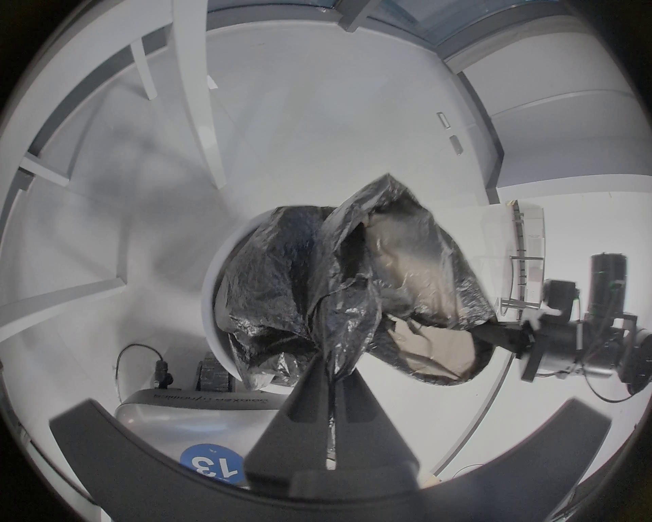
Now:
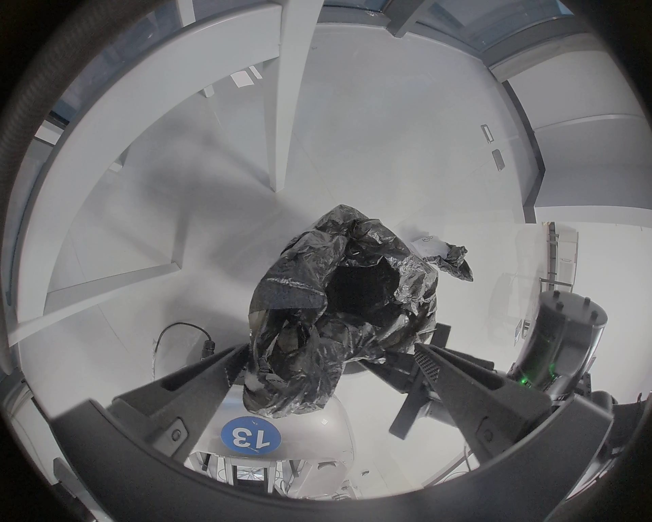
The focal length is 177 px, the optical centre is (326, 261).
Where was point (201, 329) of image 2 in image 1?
[153, 350]
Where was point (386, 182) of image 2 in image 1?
[339, 169]
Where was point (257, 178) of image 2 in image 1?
[198, 176]
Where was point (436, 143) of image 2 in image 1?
[390, 129]
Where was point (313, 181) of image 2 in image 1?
[259, 173]
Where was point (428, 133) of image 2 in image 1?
[380, 119]
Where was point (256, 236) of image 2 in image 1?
[200, 238]
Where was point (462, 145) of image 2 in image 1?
[417, 130]
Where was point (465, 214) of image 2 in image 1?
[426, 198]
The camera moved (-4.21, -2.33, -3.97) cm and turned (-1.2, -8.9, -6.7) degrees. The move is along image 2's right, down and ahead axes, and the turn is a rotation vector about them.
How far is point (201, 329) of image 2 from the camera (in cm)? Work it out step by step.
In image 1: (153, 350)
Lens distortion: too large to triangulate
Estimated depth ≈ 38.9 cm
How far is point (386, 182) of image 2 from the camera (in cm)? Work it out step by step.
In image 1: (339, 169)
Lens distortion: too large to triangulate
Estimated depth ≈ 48.7 cm
